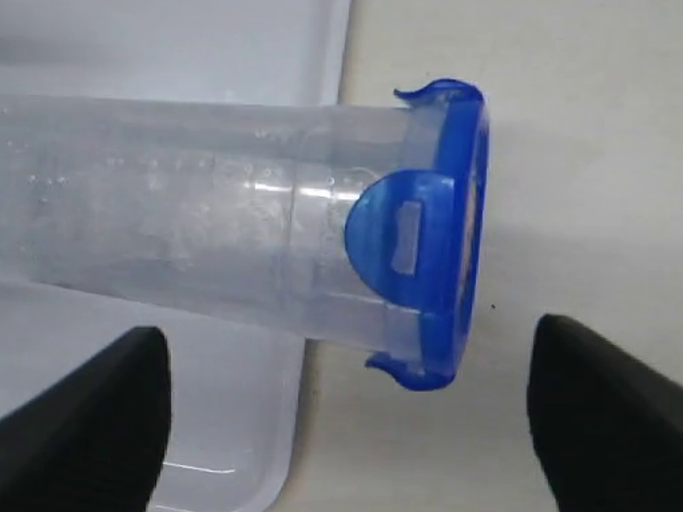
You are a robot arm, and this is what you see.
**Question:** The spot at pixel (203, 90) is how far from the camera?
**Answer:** Somewhere near 26 cm.

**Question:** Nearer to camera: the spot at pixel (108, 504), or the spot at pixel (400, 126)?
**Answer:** It looks like the spot at pixel (108, 504) is nearer.

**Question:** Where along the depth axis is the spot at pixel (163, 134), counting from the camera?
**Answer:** 26 cm from the camera.

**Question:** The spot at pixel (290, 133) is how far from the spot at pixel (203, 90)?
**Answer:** 4 cm

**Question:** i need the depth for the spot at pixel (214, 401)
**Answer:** Somewhere near 27 cm.

